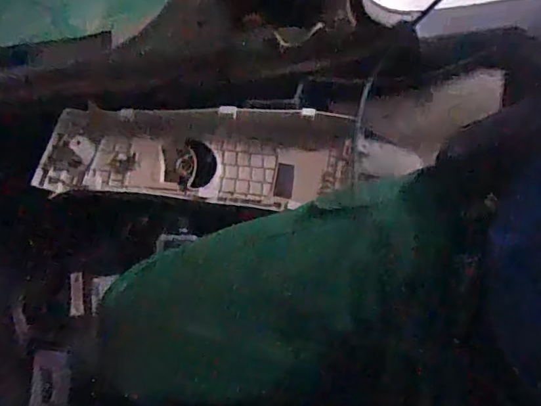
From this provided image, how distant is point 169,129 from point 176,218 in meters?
0.149

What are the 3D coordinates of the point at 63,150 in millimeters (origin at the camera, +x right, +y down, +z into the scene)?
(-291, -73, 705)

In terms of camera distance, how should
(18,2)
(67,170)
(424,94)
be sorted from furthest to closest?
(18,2), (424,94), (67,170)

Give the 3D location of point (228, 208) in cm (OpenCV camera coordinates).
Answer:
(-5.6, 0.7, 67.0)

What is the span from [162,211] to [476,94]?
1.654 ft

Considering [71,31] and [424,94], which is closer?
[424,94]

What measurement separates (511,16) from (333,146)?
31.9 cm

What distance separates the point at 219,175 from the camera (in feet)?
2.396

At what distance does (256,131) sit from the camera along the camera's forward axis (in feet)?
2.420

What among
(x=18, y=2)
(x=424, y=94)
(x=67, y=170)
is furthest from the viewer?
(x=18, y=2)

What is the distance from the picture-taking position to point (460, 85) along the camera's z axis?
2.525 feet

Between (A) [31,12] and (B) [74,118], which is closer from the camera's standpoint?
(B) [74,118]

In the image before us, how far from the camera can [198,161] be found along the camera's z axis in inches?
28.89

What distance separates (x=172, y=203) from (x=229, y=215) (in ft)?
0.253

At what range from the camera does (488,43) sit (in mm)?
731

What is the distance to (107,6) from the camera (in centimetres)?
121.7

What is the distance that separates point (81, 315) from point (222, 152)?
0.299 metres

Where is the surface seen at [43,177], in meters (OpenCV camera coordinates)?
(-0.314, -0.036, 0.694)

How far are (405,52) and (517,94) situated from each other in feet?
0.596

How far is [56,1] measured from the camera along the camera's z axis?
3.901ft

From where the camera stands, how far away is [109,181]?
0.695 m

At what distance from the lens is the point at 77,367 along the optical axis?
2.217 feet
